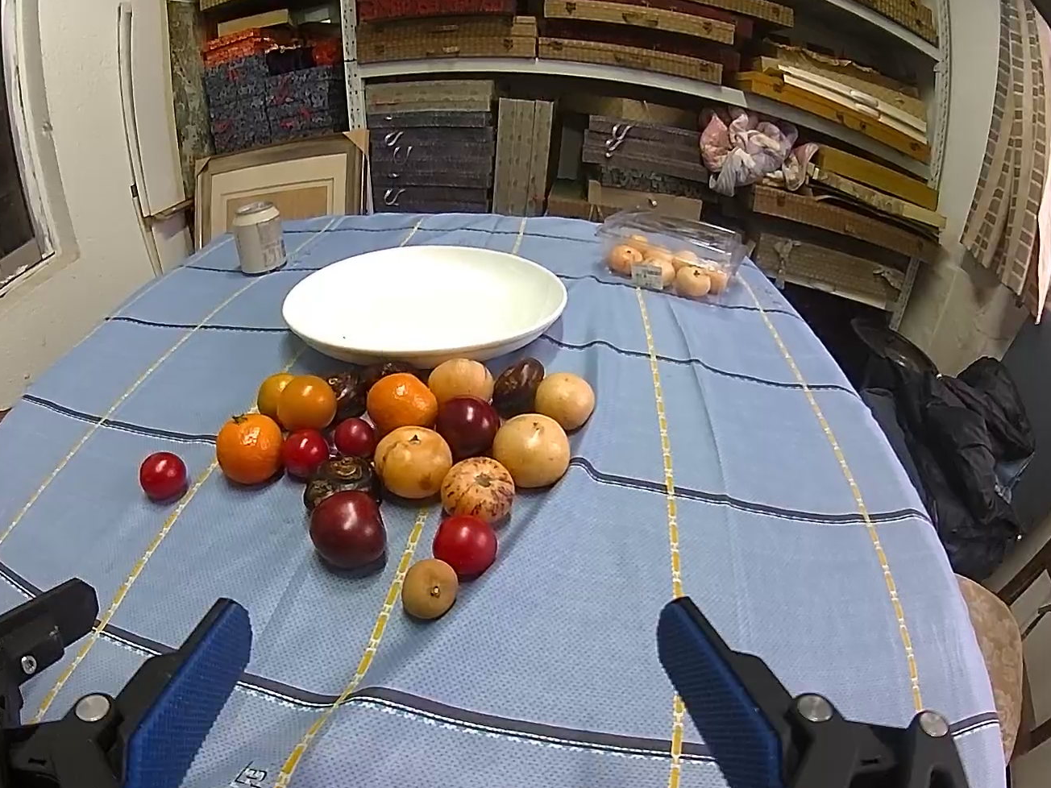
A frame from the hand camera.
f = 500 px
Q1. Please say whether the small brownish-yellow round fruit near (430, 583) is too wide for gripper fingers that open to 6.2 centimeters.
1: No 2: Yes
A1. 1

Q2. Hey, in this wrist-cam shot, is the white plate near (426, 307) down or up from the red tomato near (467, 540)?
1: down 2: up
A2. 2

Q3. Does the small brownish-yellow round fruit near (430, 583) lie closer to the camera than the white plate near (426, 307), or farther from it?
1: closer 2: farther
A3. 1

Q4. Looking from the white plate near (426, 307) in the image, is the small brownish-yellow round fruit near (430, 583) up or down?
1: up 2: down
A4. 2

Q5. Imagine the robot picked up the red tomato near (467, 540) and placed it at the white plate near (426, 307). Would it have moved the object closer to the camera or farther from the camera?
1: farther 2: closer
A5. 1

